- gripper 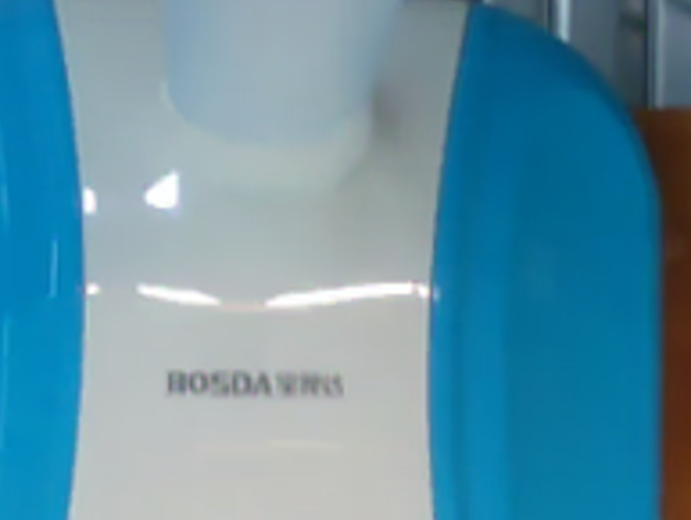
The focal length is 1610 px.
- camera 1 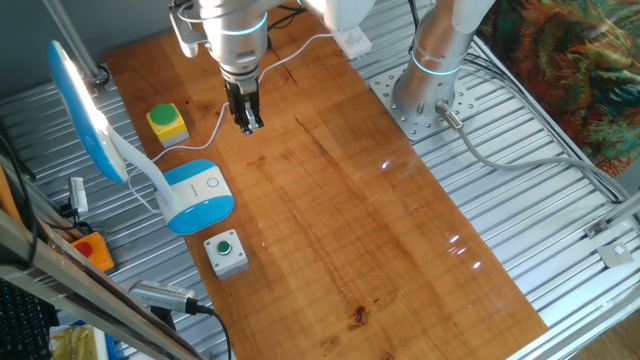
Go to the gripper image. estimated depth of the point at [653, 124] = 0.379 m.
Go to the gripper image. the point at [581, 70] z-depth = 0.356 m.
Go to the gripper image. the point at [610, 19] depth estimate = 0.389 m.
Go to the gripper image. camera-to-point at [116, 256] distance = 0.323 m.
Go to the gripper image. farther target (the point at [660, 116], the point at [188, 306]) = The point at [660, 116].
